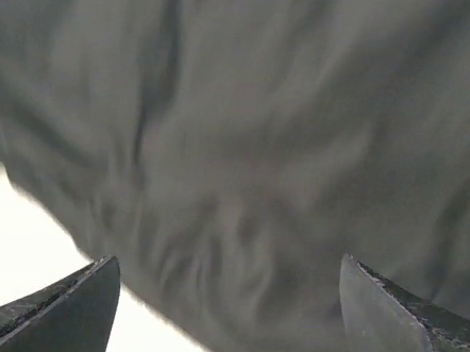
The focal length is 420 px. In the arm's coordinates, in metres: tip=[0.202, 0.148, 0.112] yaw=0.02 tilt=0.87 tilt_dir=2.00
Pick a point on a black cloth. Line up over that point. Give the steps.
Black cloth: at (266, 122)
Going straight down, the gripper lands at: (313, 232)
Gap right in the picture: about -0.029 m
Gap up in the picture: about 0.064 m
Picture right, in the arm's axes = (cos(yaw), sin(yaw)) = (cos(0.02), sin(0.02)) = (1.000, 0.020)
Picture up, in the arm's axes = (-sin(yaw), cos(yaw)) = (-0.020, 1.000)
Move = gap right * picture right + gap up * picture up = -0.029 * (1.000, 0.020) + 0.064 * (-0.020, 1.000) = (-0.030, 0.063) m
Goal = tip + move = (0.202, 0.148) + (-0.030, 0.063) = (0.172, 0.211) m
Distance to move = sqrt((-0.030)^2 + 0.063^2) = 0.070 m
Lined up already (within 0.02 m)? 0.070 >= 0.02, so no
